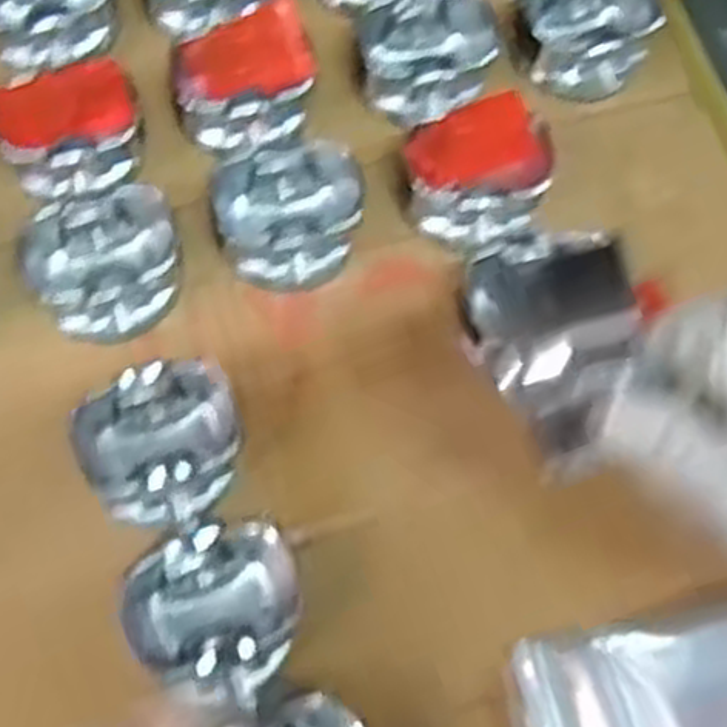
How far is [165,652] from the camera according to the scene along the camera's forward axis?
49.5 centimetres

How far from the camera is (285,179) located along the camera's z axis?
55.9cm

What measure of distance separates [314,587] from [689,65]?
1.095ft

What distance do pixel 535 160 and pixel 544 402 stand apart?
0.728 feet

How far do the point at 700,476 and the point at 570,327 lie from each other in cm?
5.7

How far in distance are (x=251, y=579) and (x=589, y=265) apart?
0.695 ft

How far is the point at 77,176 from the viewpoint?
55.3 cm

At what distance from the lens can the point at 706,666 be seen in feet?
1.672

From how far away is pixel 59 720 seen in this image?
19.71 inches

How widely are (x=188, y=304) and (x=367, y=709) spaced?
0.194 metres

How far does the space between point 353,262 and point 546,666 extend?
198 mm

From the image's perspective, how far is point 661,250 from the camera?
598mm

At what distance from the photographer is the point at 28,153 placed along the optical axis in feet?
1.752

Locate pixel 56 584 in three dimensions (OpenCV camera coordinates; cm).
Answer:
(-13.4, 9.5, 52.4)

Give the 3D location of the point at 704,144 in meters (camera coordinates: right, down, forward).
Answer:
(0.175, -0.114, 0.613)

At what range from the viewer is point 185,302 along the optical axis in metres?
0.556

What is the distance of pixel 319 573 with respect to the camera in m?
0.536

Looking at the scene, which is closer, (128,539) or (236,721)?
(236,721)

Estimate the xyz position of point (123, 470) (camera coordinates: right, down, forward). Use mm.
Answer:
(-104, 45, 515)
